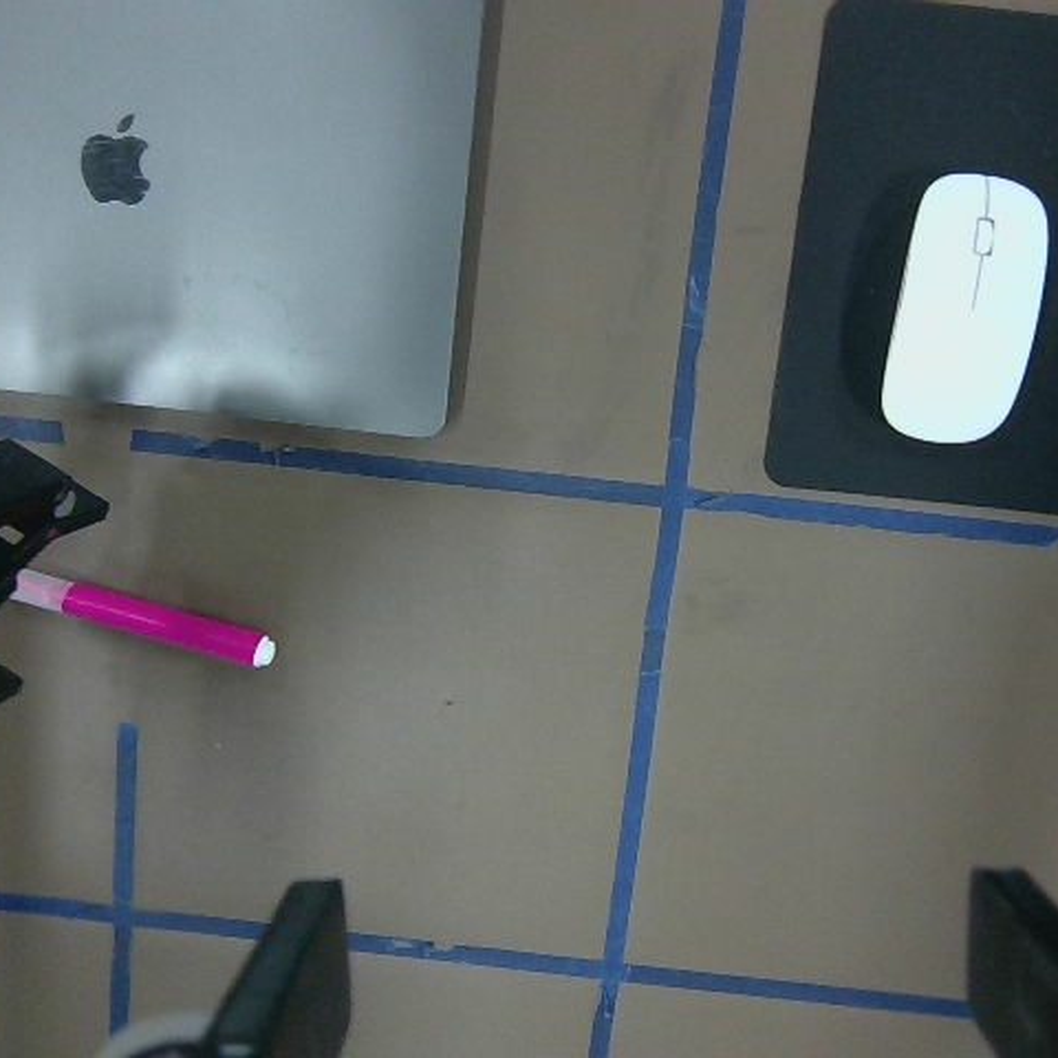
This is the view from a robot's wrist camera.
**Question:** If I'm looking through this camera, how far away is the mouse at (979, 243)?
1. 422 millimetres
2. 225 millimetres
3. 120 millimetres
4. 791 millimetres
**Answer:** 1

**Question:** Tell me if the mouse at (979, 243) is wider than 100 millimetres.
1. Yes
2. No
**Answer:** 2

**Question:** What's the span of the mouse at (979, 243) along its longest direction?
1. 204 millimetres
2. 114 millimetres
3. 657 millimetres
4. 366 millimetres
**Answer:** 2

